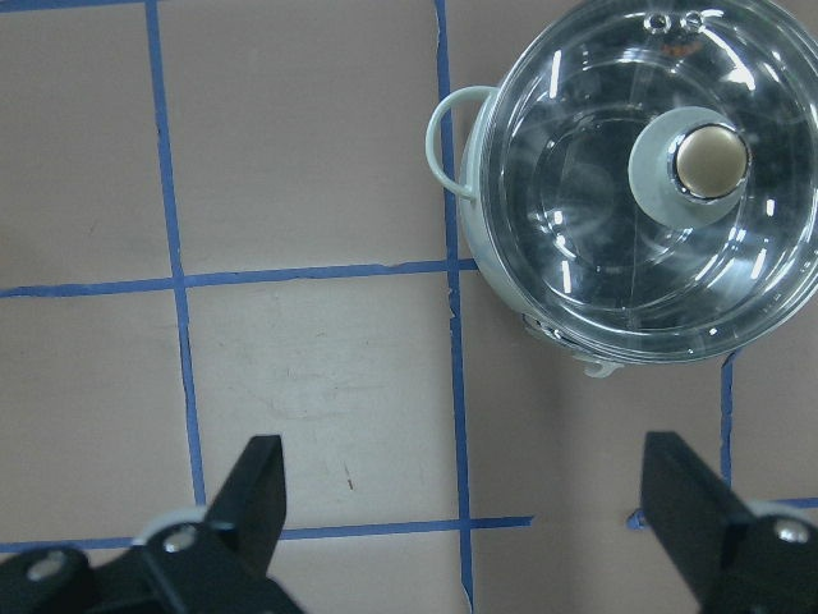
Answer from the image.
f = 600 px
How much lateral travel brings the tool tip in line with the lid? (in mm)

114 millimeters right

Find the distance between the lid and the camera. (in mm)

339 millimeters

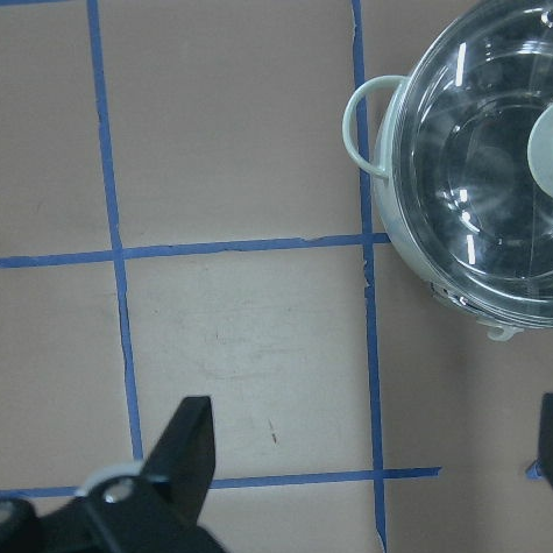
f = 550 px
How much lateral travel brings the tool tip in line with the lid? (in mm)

115 millimeters right

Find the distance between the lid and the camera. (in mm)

341 millimeters

